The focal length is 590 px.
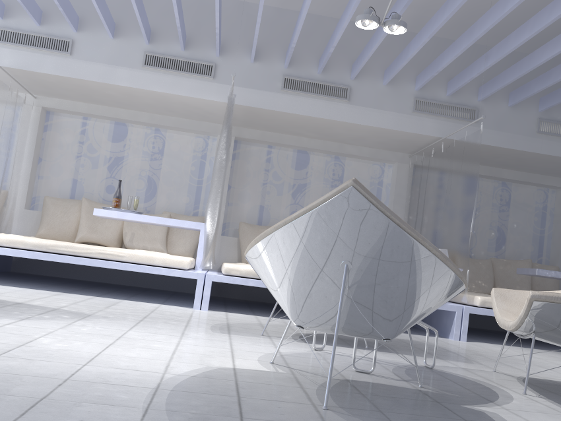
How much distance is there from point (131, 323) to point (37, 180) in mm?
4122

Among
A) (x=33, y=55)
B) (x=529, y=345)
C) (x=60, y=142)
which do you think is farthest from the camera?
(x=60, y=142)

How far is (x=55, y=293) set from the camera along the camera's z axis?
4.62m

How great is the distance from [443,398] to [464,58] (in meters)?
4.83

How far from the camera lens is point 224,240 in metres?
6.82

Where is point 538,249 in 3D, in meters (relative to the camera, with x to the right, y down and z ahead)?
(3.32, 0.50, 7.42)

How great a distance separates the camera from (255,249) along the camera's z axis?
2.22 metres

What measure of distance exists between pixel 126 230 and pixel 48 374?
4.75m

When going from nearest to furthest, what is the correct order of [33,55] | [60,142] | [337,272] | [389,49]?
[337,272], [33,55], [389,49], [60,142]

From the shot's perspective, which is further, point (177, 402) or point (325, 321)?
point (325, 321)

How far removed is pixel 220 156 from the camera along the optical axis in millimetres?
4953

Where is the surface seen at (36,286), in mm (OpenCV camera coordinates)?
(-2091, 649, 5071)

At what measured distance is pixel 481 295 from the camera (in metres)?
5.34

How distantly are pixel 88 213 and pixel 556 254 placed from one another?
18.7 feet

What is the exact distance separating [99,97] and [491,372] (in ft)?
16.4

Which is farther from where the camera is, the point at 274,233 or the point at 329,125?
the point at 329,125

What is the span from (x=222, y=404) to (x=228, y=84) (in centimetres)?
462

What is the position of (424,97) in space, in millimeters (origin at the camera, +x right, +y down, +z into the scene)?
(1519, -1197, 6169)

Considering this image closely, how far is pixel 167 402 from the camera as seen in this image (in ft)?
5.57

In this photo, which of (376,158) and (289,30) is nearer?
(289,30)

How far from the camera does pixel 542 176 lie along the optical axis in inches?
288

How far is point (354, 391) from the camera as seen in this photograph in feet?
7.19

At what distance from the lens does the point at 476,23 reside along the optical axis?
4.73 metres
